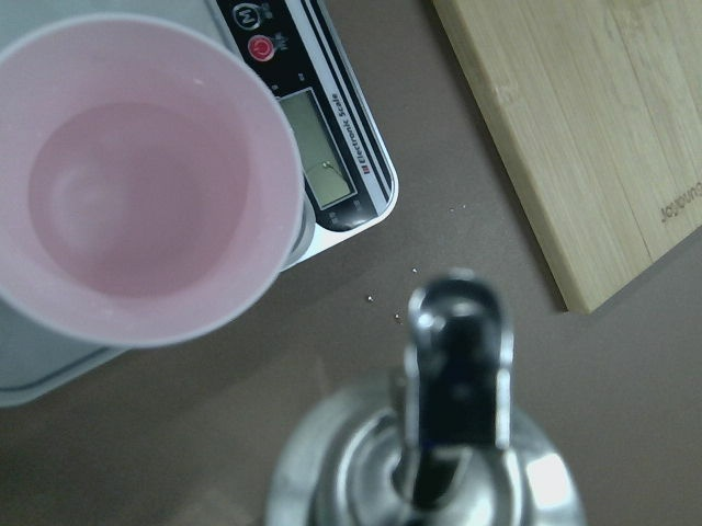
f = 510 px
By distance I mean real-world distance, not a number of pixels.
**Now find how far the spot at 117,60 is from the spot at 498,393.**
5.1 in.

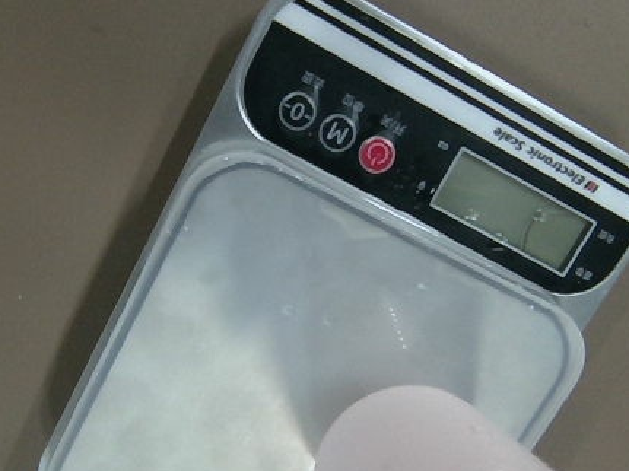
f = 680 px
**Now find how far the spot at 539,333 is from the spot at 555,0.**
4.4 in.

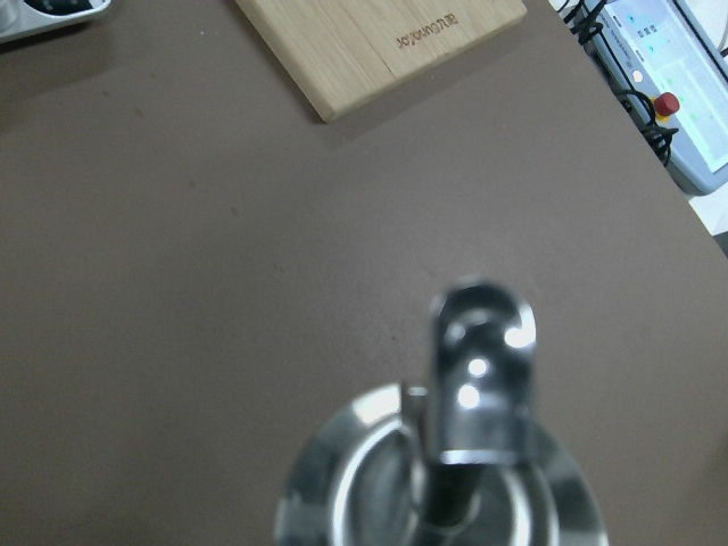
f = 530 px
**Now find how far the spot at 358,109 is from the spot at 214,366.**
8.3 in.

